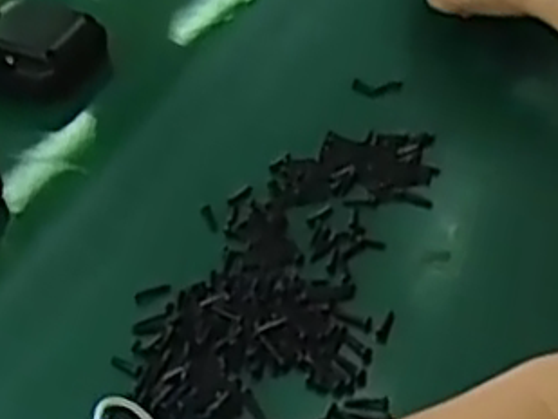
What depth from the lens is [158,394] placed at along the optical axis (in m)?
0.432

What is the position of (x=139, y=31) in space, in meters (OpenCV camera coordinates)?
(-0.140, -0.179, 1.140)

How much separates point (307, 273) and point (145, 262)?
72mm

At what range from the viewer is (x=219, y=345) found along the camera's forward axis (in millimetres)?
449

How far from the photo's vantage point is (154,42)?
3.760ft

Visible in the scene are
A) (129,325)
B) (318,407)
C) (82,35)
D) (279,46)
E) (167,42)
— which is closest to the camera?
(318,407)

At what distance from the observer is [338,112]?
2.378 ft

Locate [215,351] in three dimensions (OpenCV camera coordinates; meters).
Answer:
(-0.025, 0.056, 0.446)

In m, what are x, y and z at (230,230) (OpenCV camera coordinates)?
(-0.023, 0.010, 0.520)

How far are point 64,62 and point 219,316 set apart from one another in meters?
0.241

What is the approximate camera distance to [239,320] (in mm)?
460

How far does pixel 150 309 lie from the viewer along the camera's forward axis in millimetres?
475

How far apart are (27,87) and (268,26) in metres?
0.188

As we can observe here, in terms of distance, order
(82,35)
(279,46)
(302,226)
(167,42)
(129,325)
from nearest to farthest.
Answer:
(129,325) → (302,226) → (82,35) → (279,46) → (167,42)

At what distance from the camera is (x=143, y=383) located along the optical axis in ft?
1.440

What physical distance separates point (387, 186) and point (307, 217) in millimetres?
44

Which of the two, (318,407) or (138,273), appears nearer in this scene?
(318,407)

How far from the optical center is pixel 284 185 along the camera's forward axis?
1.791ft

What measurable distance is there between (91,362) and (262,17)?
0.375 meters

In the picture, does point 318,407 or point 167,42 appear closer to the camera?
point 318,407

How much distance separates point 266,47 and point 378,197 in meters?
0.252

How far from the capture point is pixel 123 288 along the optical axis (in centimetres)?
48.4

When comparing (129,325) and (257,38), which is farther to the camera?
(257,38)
